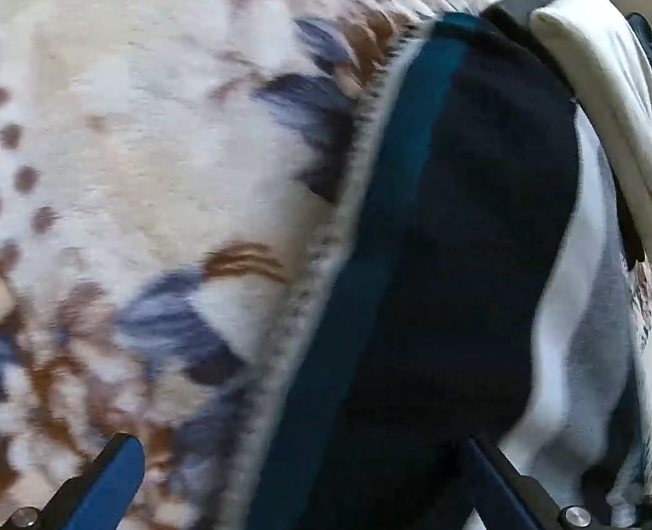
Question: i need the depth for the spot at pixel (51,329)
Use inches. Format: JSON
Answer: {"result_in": 3.9}

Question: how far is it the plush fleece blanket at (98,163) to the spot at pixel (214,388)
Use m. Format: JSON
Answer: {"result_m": 0.092}

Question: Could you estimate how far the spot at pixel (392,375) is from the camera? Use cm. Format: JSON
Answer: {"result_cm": 11.0}

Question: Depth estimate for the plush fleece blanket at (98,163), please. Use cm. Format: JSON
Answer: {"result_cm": 11.5}

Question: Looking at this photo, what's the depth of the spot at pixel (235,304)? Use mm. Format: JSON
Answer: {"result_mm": 132}

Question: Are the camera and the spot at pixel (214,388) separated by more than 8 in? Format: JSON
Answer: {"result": false}

